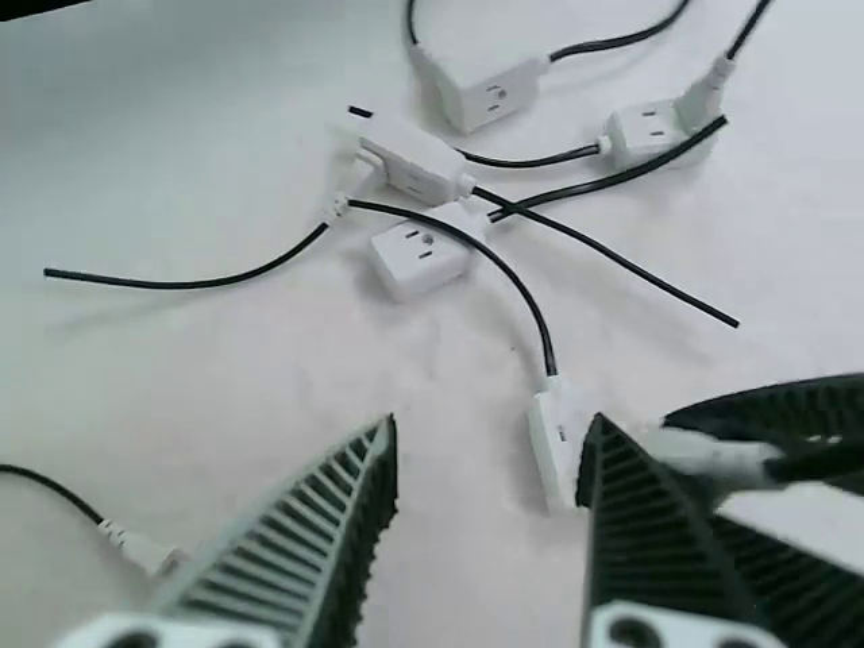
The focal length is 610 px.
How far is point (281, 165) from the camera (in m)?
0.319
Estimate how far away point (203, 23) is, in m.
0.358
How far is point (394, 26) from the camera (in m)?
0.354
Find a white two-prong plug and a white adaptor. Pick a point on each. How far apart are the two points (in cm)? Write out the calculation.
White two-prong plug: pixel (554, 438), depth ≈ 25.4 cm
White adaptor: pixel (405, 154), depth ≈ 28.4 cm
Gap in the image plane ≈ 14.2 cm
Depth gap = 28.4 - 25.4 = 3.0 cm
Total distance = sqrt(gap in the image plane^2 + depth gap^2) = sqrt(14.2^2 + 3.0^2) = 14.5 cm
